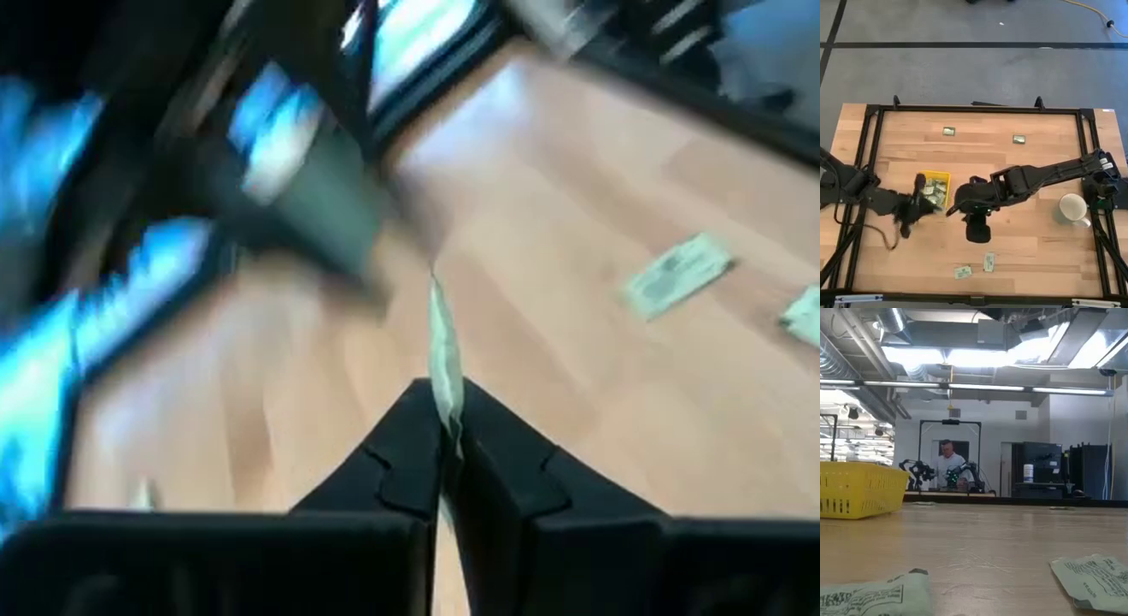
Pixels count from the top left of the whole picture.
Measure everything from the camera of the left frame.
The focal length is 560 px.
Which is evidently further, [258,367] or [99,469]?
[99,469]

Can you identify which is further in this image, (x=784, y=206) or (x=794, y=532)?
(x=784, y=206)

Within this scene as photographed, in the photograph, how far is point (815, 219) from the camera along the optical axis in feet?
1.096

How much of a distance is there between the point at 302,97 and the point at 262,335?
1.569 feet

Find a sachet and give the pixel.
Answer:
(443,363)

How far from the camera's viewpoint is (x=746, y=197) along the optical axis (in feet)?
1.207

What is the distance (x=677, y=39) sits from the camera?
542 millimetres

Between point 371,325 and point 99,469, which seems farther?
point 99,469

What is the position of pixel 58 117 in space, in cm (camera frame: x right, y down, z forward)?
(-9.1, -4.9, 13.7)

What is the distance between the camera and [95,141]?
14.1 cm

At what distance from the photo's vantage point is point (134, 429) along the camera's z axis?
2.125ft

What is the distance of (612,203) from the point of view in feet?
1.405

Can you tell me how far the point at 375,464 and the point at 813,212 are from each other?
1.206 ft

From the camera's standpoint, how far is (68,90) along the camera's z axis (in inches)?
5.37

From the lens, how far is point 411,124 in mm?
668

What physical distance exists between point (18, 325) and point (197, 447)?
43.1cm

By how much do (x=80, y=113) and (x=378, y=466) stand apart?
12.8cm

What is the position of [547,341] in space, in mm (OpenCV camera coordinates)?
(94, 23, 389)
